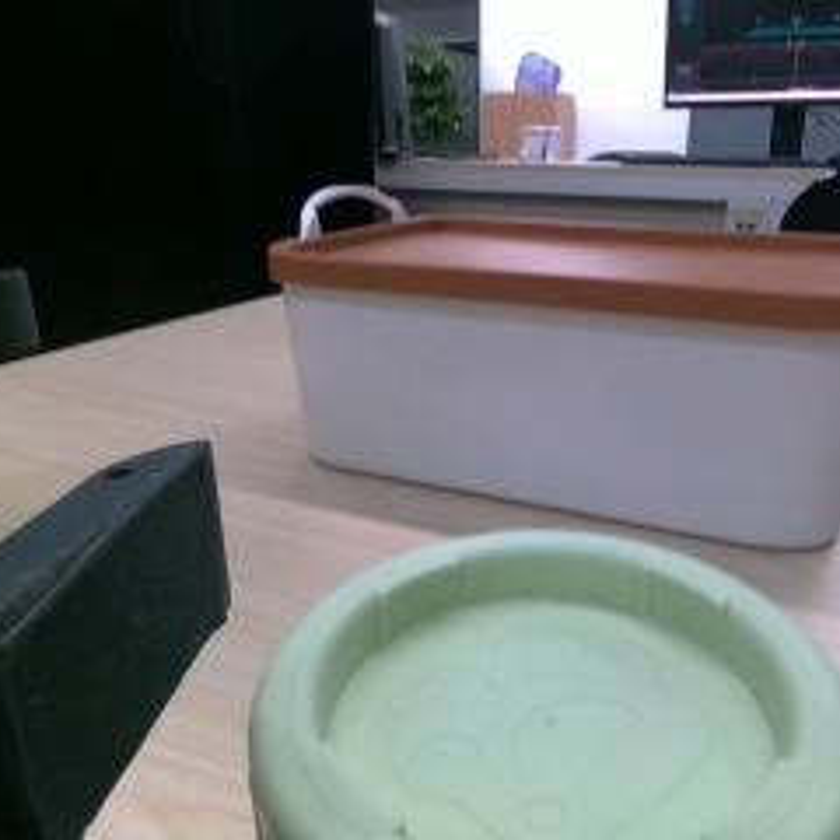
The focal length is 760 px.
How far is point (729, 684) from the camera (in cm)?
11.4
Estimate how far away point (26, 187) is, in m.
1.238
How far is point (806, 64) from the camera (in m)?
1.725
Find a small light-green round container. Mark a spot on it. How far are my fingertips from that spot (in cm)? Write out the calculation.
Where the fingertips would meet: pixel (576, 476), depth ~ 11.2 cm
Small light-green round container: pixel (540, 687), depth ~ 11.3 cm
Ahead = object depth - fingertip depth = 11.3 - 11.2 = 0.1 cm
Right of the fingertips ~ -0.5 cm
Down from the fingertips ~ 3.2 cm
Total distance = sqrt(ahead**2 + right**2 + down**2) = sqrt(0.1**2 + (-0.5)**2 + 3.2**2) = 3.2 cm
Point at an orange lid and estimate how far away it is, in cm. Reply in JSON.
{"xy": [582, 281], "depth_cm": 26.4}
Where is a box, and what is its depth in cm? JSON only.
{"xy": [614, 372], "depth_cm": 27.6}
